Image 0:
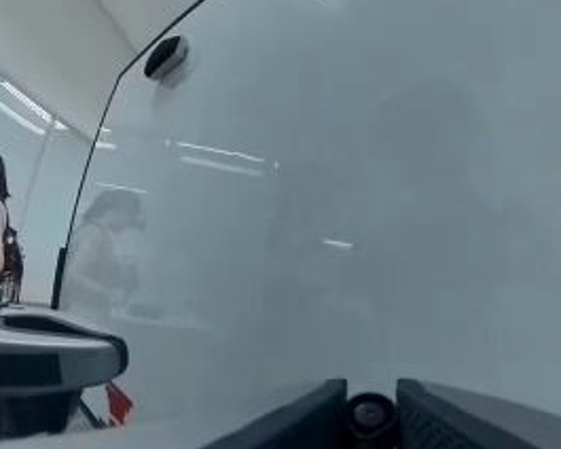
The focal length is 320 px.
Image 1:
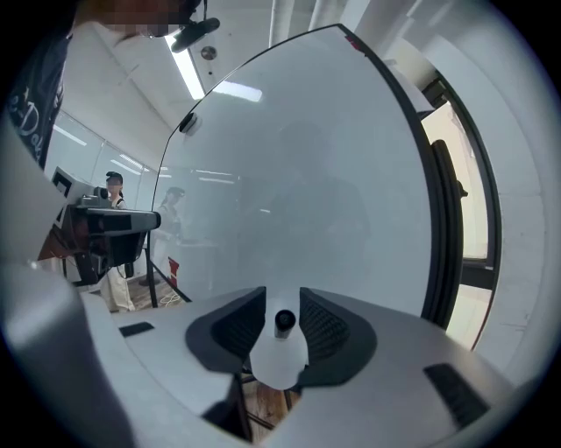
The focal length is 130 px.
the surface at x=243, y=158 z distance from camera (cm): 23
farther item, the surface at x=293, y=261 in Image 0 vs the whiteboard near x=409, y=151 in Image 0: surface at x=293, y=261 in Image 0
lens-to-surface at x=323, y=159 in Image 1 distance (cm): 16
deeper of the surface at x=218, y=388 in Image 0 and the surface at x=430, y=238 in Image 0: surface at x=218, y=388 in Image 0
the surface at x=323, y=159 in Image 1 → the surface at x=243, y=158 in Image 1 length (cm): 15
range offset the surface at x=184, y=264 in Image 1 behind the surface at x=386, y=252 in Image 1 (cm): 22
